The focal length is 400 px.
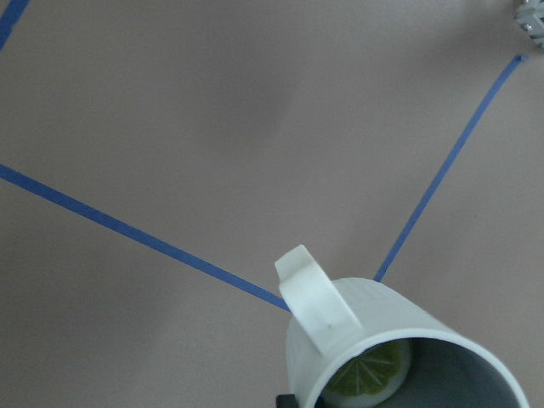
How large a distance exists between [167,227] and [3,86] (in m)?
0.161

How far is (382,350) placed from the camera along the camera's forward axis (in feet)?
0.661

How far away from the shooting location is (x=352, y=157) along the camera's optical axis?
1.270 ft

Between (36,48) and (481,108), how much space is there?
1.367 feet

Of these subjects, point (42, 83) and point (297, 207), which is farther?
point (297, 207)

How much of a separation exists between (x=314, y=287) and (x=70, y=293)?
26.9 centimetres

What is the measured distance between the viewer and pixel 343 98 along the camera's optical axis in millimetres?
371

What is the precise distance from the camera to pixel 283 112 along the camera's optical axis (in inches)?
14.02

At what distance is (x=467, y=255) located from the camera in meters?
0.460

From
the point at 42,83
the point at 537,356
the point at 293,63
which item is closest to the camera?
the point at 42,83

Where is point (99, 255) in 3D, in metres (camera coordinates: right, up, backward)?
(-0.147, -0.042, -0.336)

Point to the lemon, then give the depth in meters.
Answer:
(370, 379), 0.198 meters

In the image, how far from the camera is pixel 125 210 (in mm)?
334

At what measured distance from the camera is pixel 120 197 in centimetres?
33.0

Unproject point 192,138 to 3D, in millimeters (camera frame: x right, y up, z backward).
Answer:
(-68, 57, -337)

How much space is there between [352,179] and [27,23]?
29.8 cm

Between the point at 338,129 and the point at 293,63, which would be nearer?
the point at 293,63

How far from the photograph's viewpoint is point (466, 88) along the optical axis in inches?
16.08
